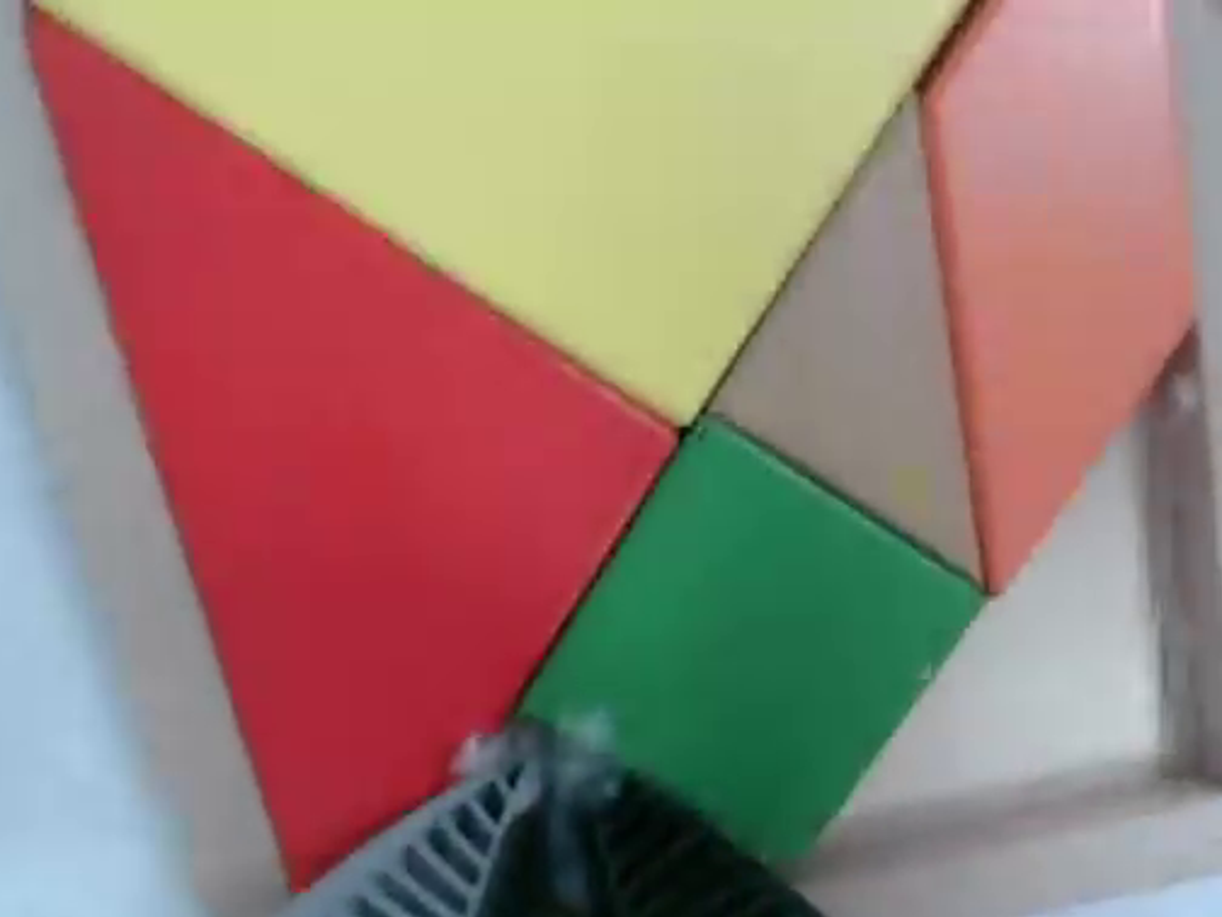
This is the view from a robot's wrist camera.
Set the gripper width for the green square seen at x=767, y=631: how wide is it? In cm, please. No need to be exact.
3 centimetres.
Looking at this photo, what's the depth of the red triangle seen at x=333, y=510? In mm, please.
102 millimetres.
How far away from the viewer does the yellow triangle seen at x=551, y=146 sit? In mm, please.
96 millimetres.
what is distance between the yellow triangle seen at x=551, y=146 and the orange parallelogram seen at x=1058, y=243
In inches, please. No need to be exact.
2 inches.
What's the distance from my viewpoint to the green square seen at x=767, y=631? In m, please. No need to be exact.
0.11 metres.
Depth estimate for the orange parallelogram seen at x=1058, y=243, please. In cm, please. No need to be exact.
10 centimetres.
